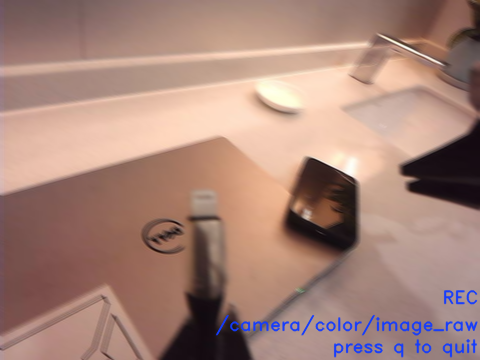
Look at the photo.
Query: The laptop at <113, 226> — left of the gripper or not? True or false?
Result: true
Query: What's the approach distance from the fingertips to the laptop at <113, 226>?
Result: About 18.6 cm, forward only.
